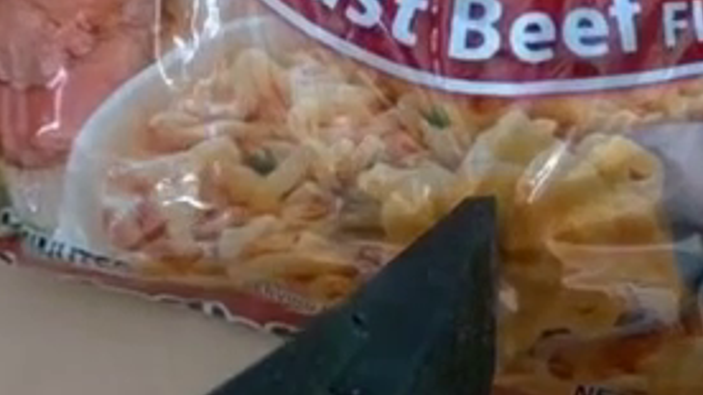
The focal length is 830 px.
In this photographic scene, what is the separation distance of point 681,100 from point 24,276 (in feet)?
0.39

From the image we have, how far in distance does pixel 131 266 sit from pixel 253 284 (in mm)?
17

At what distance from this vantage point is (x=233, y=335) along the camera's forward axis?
0.16 metres

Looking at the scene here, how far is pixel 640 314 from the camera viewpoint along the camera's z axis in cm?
11.0

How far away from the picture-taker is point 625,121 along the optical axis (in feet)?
0.37

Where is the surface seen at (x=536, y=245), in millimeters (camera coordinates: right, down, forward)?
(25, 7, 111)

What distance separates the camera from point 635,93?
0.11 m

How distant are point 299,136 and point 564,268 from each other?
0.135ft

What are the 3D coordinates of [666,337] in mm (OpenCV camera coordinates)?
(43, 20, 111)

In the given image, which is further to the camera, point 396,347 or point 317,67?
point 317,67

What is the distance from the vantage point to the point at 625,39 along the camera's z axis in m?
0.12

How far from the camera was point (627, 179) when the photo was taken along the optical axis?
11.1 cm

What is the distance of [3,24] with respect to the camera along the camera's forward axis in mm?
128

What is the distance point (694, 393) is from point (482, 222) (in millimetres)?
46

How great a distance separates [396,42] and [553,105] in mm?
25

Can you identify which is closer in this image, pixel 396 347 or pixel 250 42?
pixel 396 347

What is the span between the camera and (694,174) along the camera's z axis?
110mm

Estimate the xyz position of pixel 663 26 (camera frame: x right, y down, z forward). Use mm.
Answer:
(46, -25, 114)

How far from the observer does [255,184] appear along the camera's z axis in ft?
0.39
